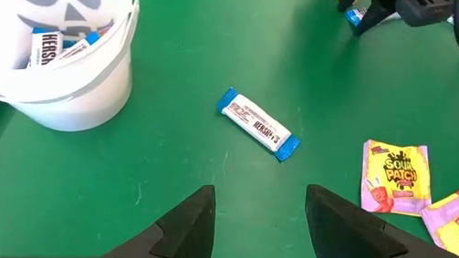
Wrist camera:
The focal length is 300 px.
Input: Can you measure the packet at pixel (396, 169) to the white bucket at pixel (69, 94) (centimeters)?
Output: 31.2
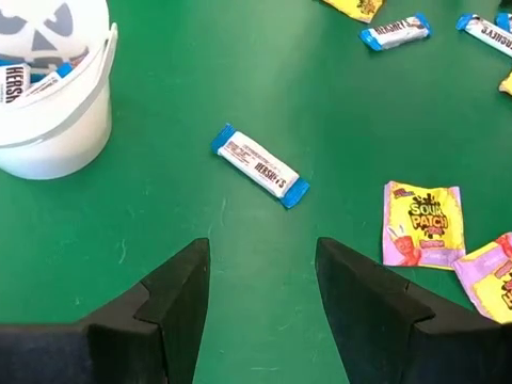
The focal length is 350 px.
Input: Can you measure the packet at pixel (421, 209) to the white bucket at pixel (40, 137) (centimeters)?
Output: 31.1
